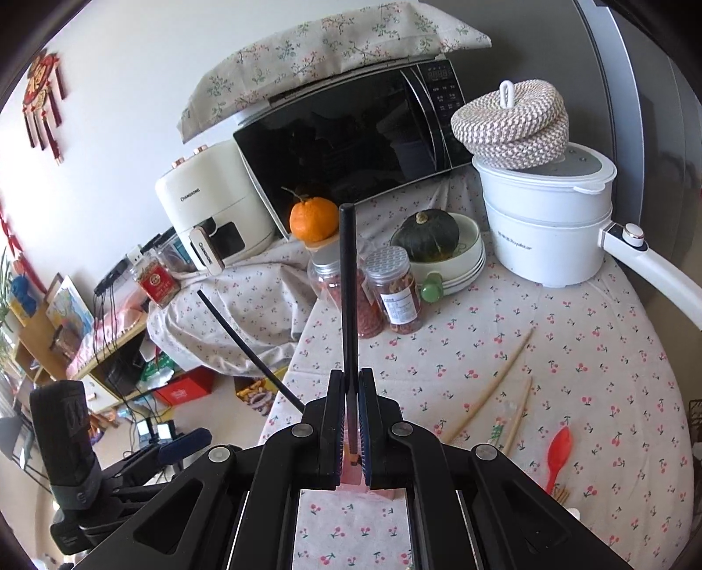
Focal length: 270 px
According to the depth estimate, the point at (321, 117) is 0.391 metres from the camera.
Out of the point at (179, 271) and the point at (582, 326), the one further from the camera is the point at (179, 271).
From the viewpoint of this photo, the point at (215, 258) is 0.515 metres away.
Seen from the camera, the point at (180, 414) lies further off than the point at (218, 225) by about 0.368 metres.
